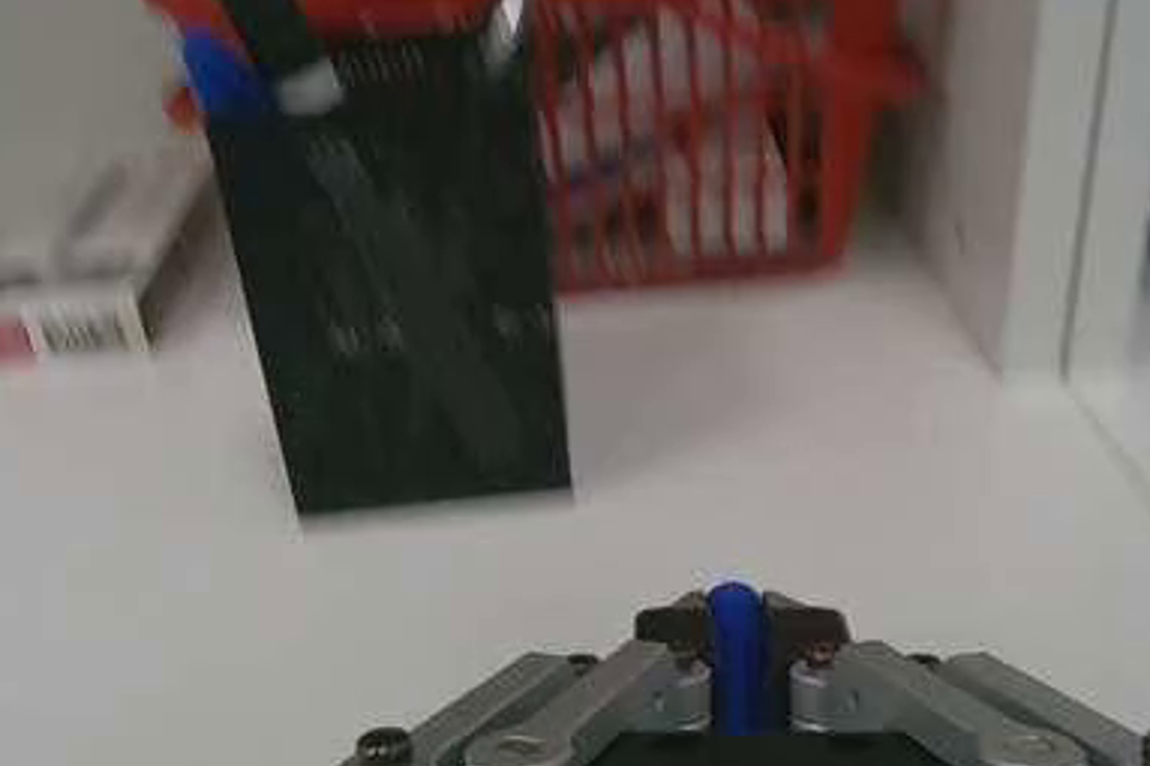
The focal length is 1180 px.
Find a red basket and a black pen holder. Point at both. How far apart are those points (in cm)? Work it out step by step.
Red basket: at (722, 82), depth ≈ 36.7 cm
Black pen holder: at (388, 265), depth ≈ 27.1 cm
Difference across the image ≈ 10.3 cm
Depth difference = 36.7 − 27.1 = 9.6 cm
Straight-line distance = √(difference across the image² + depth difference²) = √(10.3² + 9.6²) = 14.1 cm
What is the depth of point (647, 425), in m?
0.339
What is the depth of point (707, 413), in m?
0.343
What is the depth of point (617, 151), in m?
0.379
